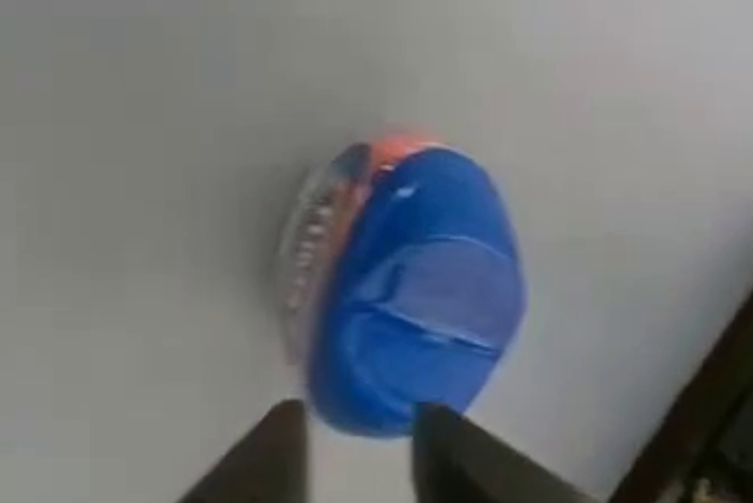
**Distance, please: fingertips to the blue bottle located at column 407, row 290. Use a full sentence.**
The blue bottle located at column 407, row 290 lies roughly 4.7cm from the fingertips.

